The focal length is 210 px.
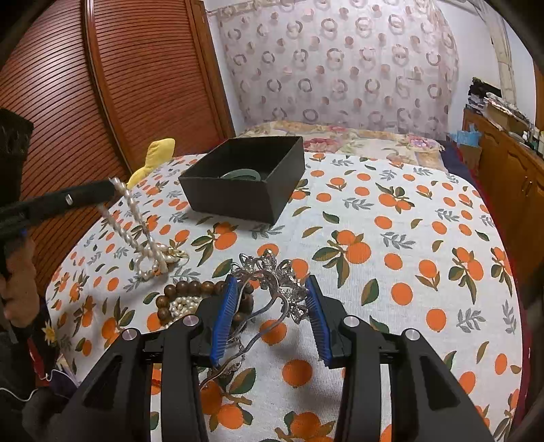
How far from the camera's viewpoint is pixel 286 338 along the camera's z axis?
142 millimetres

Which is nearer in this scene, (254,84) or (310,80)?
(310,80)

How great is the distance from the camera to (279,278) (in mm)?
123

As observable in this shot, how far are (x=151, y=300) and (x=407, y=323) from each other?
23.9 cm

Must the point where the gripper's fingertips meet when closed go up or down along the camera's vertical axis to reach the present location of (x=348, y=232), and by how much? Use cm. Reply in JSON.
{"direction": "up", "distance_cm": 3.4}

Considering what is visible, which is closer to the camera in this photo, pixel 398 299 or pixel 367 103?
pixel 398 299

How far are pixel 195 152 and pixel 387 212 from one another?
46.39 inches

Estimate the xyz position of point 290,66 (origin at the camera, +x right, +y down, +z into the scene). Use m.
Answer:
(0.188, -1.569, 1.567)

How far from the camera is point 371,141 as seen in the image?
3.419ft

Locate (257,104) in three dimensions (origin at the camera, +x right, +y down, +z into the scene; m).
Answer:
(-0.142, -1.350, 1.975)

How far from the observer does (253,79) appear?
1.780 m

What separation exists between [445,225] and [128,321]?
14.50 inches

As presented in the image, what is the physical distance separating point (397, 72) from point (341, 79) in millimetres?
562

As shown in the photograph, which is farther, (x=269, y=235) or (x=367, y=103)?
(x=367, y=103)

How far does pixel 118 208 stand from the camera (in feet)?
1.174

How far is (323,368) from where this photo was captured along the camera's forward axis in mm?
119

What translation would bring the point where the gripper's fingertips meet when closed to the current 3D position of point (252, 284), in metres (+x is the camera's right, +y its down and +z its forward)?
(-0.017, 0.013, 0.053)

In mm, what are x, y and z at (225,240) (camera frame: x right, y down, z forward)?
(-51, 12, 230)

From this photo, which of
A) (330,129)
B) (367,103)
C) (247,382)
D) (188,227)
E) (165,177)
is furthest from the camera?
(367,103)

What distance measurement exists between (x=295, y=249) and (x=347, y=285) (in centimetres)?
6.3

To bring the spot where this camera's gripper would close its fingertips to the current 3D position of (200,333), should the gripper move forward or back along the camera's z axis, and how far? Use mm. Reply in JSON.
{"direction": "back", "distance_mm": 56}

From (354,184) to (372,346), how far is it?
0.243 meters

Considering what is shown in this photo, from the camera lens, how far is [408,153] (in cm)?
89.5

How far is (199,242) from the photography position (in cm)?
23.5

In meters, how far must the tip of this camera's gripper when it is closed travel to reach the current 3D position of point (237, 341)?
0.057

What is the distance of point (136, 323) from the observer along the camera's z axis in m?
0.164

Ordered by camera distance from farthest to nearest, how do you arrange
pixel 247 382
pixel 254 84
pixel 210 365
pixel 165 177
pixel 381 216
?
pixel 254 84, pixel 165 177, pixel 381 216, pixel 247 382, pixel 210 365
